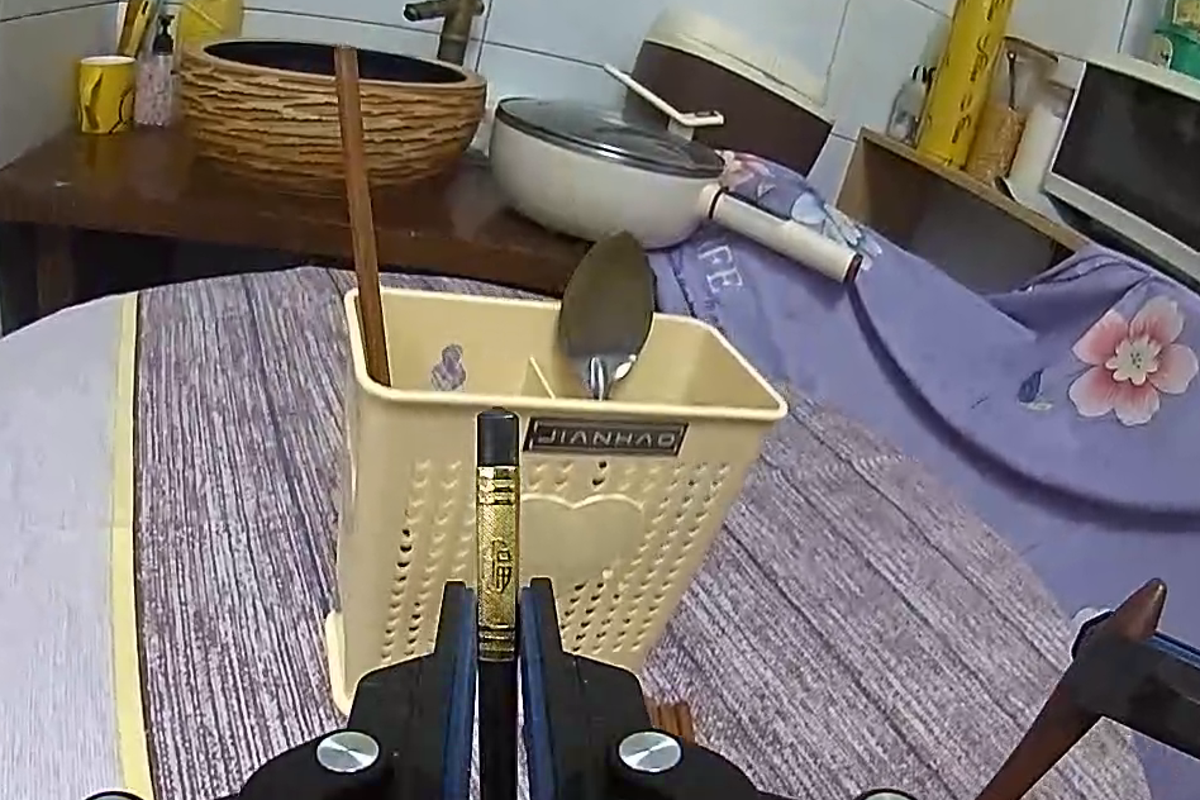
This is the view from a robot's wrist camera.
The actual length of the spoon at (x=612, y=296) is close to 2.3 in.
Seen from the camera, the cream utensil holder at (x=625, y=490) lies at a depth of 9.7 in.
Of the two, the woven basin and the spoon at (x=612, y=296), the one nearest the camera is the spoon.
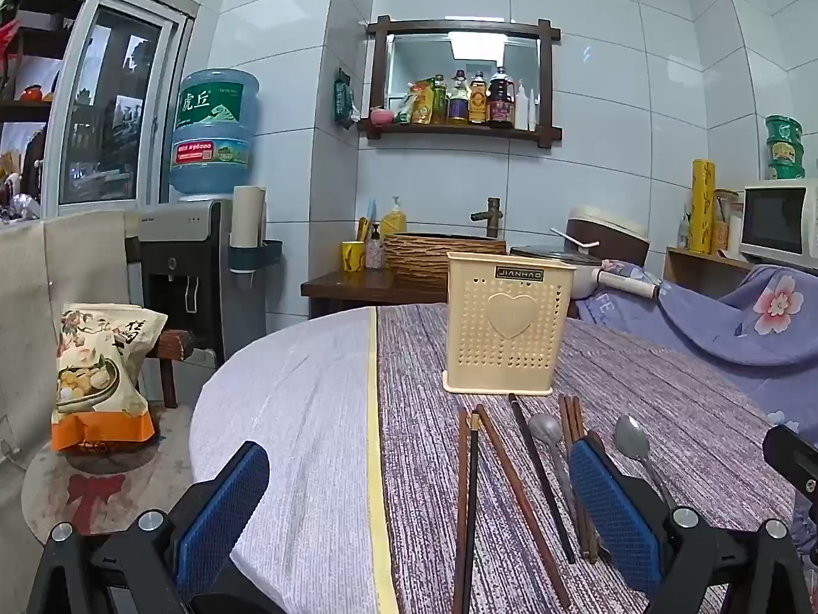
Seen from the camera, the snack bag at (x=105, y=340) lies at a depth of 16.4 in.
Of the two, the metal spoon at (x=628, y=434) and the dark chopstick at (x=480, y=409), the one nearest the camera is the metal spoon.
